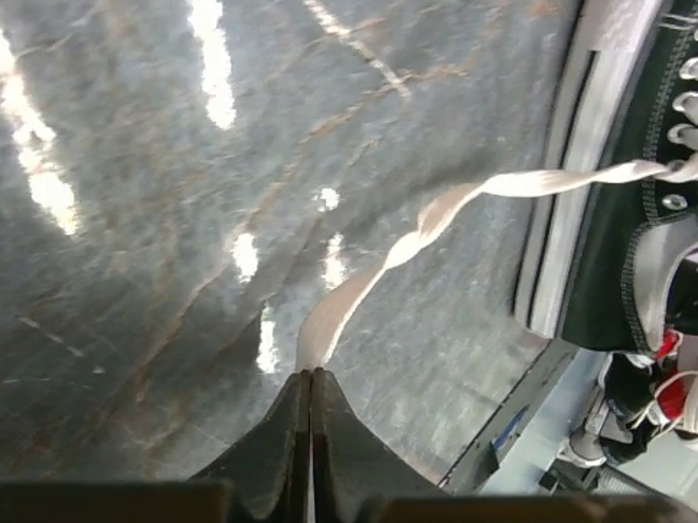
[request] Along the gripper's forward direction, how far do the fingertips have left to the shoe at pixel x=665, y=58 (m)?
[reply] 0.134 metres.
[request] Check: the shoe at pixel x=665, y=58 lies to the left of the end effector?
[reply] No.
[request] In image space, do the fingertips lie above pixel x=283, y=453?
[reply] Yes.
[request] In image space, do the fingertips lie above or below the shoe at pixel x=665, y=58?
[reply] Below.
